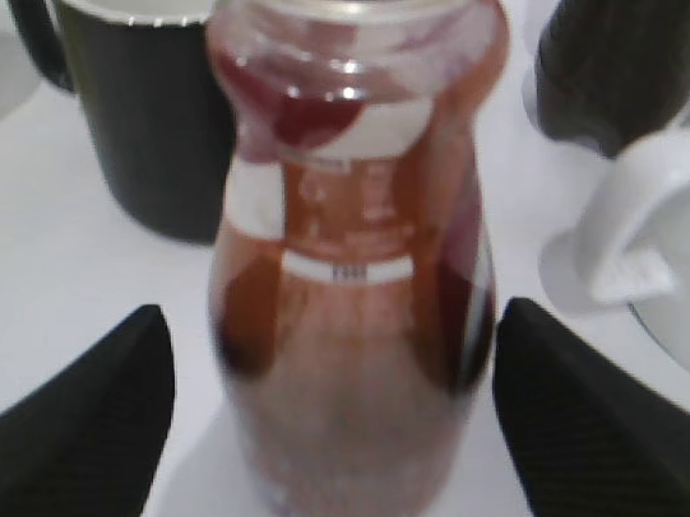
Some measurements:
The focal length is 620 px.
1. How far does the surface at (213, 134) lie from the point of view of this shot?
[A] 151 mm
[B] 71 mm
[A] 151 mm
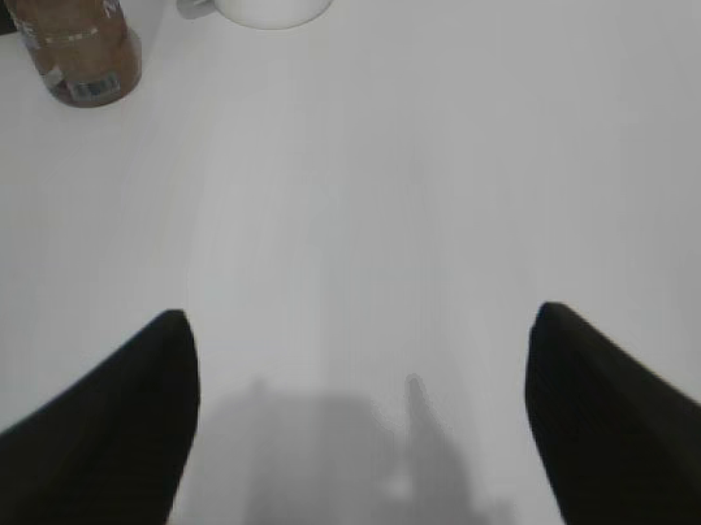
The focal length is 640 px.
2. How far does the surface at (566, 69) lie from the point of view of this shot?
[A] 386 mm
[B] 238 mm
[A] 386 mm
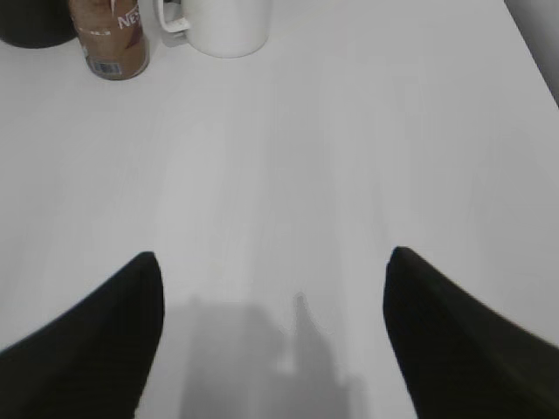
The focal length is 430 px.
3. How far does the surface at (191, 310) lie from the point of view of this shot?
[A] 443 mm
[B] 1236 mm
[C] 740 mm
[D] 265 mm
[D] 265 mm
